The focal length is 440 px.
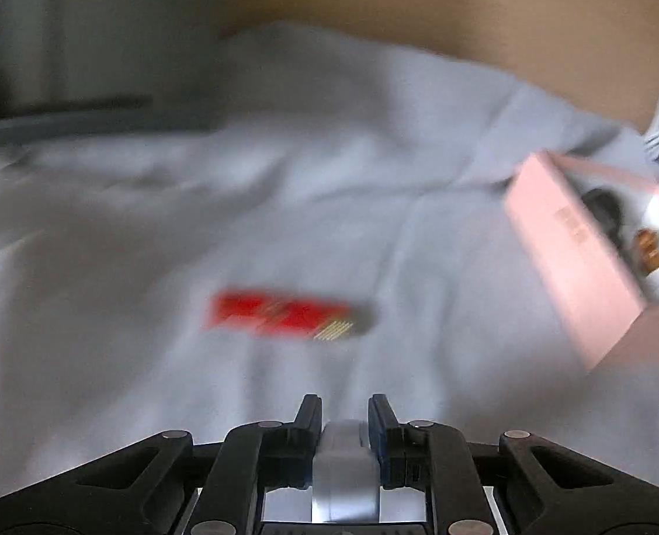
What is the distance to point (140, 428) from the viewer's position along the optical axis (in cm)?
20.1

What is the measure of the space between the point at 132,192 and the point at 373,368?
207 mm

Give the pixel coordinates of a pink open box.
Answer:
(597, 259)

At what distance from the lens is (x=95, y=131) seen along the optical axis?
0.855ft

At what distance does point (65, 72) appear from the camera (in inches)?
9.21

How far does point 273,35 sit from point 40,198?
0.226 metres

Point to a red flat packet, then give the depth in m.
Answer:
(281,316), 0.254 m

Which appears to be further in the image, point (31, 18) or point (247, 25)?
point (247, 25)

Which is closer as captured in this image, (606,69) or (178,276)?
(178,276)

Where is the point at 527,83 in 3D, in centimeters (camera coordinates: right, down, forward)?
(18.7, -18.0, 36.2)

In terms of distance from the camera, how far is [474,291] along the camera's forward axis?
0.310m

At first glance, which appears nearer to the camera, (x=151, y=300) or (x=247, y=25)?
(x=151, y=300)

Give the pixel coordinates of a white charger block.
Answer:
(344,468)

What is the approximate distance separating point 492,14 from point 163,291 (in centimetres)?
38.0

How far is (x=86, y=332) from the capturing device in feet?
0.723

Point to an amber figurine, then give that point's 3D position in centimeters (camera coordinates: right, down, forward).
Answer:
[653,252], at (32.8, -2.2, 35.5)

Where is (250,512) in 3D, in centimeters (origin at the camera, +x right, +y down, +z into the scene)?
(-1.4, 4.1, 6.4)

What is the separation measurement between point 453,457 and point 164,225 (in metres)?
0.264

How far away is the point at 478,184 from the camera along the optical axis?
38.3cm

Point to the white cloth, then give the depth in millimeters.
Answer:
(106, 276), 248 millimeters

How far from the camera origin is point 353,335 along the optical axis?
10.50 inches

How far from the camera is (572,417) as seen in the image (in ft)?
0.782
